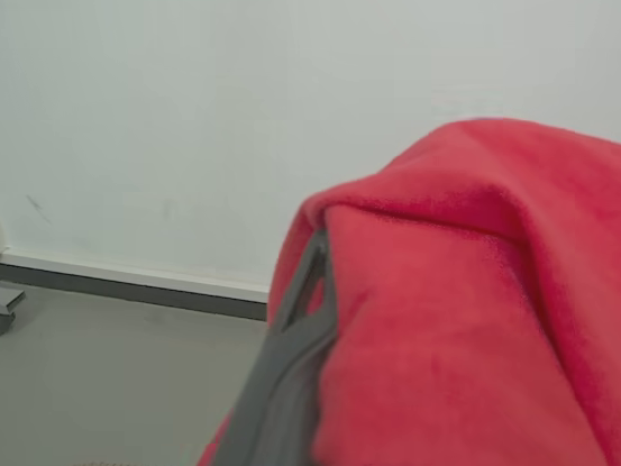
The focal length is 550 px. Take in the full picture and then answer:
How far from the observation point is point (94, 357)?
895 mm

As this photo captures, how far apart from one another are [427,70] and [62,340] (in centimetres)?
72.1

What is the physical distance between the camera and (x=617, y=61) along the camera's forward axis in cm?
55.3

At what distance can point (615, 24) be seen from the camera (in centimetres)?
53.6

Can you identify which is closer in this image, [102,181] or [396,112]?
[396,112]

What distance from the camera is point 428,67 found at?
2.066 feet

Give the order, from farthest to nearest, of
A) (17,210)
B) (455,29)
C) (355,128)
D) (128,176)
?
(17,210) → (128,176) → (355,128) → (455,29)

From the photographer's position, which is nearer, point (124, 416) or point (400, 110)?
point (400, 110)

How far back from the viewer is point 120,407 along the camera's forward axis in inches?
31.57

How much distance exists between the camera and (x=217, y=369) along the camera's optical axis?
2.767ft

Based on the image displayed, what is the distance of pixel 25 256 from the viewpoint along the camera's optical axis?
1052 millimetres

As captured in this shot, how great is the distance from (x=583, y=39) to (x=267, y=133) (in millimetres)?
405

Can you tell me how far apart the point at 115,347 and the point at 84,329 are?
81 mm

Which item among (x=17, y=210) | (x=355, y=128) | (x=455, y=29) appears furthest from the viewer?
(x=17, y=210)

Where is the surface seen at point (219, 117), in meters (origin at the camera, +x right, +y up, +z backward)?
(-0.125, 0.160, -0.765)

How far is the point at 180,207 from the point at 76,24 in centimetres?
29.2

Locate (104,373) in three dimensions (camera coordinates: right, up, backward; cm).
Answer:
(-30.9, -21.1, -86.6)

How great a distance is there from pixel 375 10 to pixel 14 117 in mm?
612

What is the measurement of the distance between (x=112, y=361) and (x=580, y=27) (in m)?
0.80

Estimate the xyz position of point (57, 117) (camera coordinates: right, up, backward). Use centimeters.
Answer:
(-38.6, 17.8, -86.7)

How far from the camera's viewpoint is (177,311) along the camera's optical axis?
97.6 centimetres

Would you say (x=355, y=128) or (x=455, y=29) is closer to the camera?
(x=455, y=29)

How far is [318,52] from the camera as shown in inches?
26.31
